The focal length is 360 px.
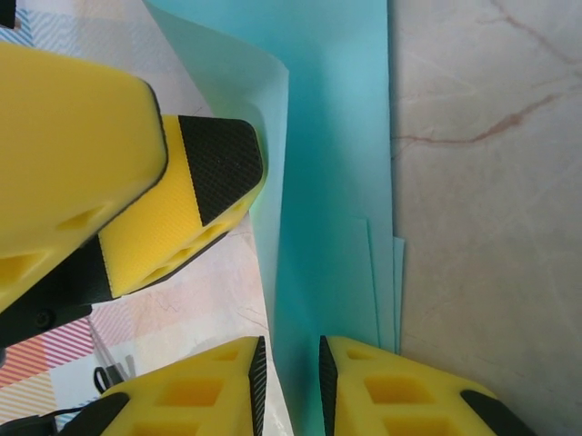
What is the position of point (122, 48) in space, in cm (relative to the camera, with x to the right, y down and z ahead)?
(-9.4, -9.8, 20.3)

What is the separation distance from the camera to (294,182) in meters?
0.094

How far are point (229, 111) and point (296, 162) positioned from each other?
0.037 m

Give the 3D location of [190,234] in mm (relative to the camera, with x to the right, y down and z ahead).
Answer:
(-25, 4, 93)

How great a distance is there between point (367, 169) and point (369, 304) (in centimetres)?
3.1

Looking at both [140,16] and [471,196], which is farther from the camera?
[140,16]

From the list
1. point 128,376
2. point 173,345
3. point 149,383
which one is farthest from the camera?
point 128,376

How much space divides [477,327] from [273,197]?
56 mm

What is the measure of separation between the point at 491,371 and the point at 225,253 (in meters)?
0.102

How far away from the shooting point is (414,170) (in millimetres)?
70

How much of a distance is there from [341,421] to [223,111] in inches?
3.79

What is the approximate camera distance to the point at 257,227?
0.363 ft

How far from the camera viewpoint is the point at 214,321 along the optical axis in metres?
0.167

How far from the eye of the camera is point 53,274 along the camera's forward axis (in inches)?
4.29

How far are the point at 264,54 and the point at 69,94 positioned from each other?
2.30 inches

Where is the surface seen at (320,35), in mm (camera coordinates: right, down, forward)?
(8, -41, 79)

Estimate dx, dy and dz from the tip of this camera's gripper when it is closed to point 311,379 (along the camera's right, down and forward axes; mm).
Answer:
(6, 10, 9)

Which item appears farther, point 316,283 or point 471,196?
point 316,283

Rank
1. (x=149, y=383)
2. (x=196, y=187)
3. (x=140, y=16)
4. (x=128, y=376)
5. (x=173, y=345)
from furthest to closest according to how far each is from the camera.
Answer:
(x=128, y=376), (x=173, y=345), (x=140, y=16), (x=196, y=187), (x=149, y=383)

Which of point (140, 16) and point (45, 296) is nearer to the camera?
point (45, 296)

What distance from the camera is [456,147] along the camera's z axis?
0.207 feet

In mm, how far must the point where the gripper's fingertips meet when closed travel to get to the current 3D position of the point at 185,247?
42

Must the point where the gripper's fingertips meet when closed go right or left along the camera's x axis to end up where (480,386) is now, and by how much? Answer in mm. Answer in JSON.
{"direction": "right", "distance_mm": 34}

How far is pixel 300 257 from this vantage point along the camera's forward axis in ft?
0.323

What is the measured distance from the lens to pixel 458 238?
6.6 centimetres

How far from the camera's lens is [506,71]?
55 millimetres

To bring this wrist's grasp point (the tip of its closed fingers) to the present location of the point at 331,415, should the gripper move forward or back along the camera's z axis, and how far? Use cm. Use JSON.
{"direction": "back", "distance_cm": 1.7}
